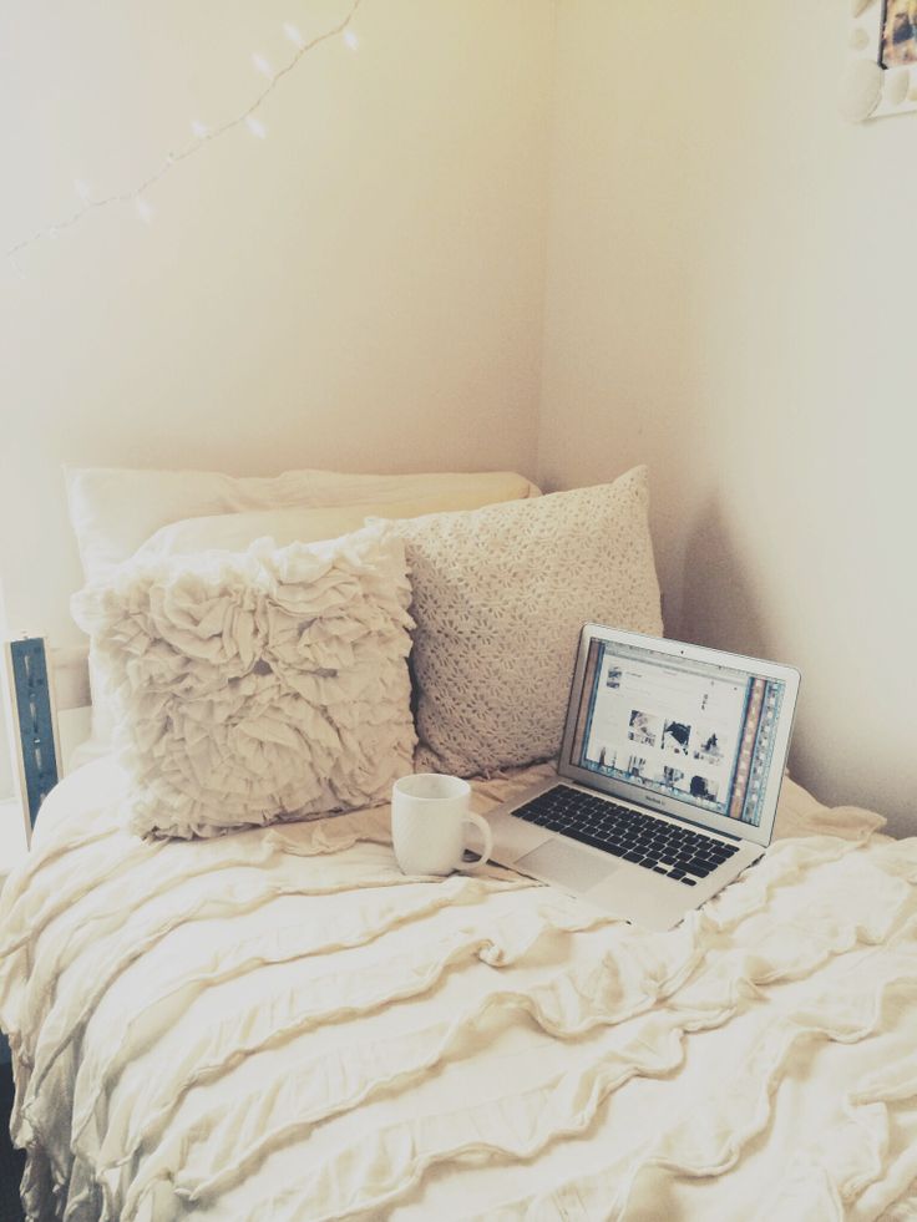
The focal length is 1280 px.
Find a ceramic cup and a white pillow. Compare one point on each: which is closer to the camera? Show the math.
Ceramic cup: pixel (434, 824), depth ~ 135.1 cm
White pillow: pixel (203, 493), depth ~ 170.8 cm
Comparison: 135.1 < 170.8
Closer: ceramic cup
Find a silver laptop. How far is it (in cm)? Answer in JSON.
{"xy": [654, 776], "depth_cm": 153.5}
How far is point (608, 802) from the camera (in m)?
1.547
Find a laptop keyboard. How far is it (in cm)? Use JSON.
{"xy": [627, 832], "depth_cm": 147.8}
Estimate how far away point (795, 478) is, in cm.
166.1
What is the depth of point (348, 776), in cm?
147.7
